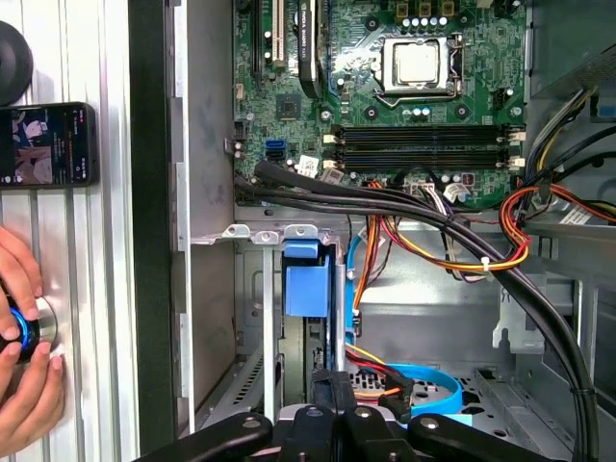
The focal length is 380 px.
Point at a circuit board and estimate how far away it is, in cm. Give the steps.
Pixel: (274, 110)
Endpoints: (235, 89), (523, 86)
Apparent span = √((523 − 235)² + (89 − 86)²) = 288 px
Real span ≈ 24.3 cm
Depth = focal length × real span ÷ apparent span = 380 × 24.3 ÷ 288 = 32.1 cm
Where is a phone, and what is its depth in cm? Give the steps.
Pixel: (48, 140)
Endpoints: (45, 105), (50, 187)
Apparent span = √((50 − 45)² + (187 − 105)²) = 82 px
Real span ≈ 7.9 cm
Depth = focal length × real span ÷ apparent span = 380 × 7.9 ÷ 82 = 36.6 cm
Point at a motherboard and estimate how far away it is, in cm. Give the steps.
Pixel: (358, 91)
Endpoints: (235, 103), (523, 103)
Apparent span = 523 − 235 = 288 px
Real span ≈ 24.5 cm
Depth = focal length × real span ÷ apparent span = 380 × 24.5 ÷ 288 = 32.3 cm
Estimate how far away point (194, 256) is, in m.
0.262
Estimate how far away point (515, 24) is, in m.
0.310
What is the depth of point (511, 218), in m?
0.295
